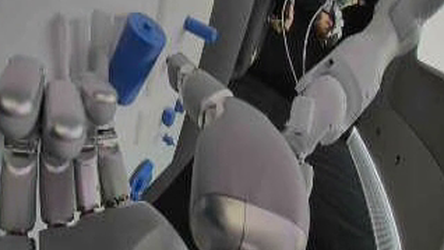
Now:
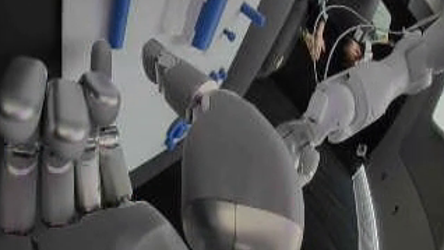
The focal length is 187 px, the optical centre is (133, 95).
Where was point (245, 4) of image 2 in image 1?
[189, 20]
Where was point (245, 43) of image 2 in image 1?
[205, 61]
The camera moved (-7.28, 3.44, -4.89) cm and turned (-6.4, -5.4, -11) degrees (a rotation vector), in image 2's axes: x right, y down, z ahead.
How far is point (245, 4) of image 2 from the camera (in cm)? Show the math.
In image 1: (189, 20)
Lens distortion: too large to triangulate
Estimated depth ≈ 26.2 cm
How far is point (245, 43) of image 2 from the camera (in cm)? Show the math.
In image 1: (205, 61)
Lens distortion: too large to triangulate
Estimated depth ≈ 39.8 cm
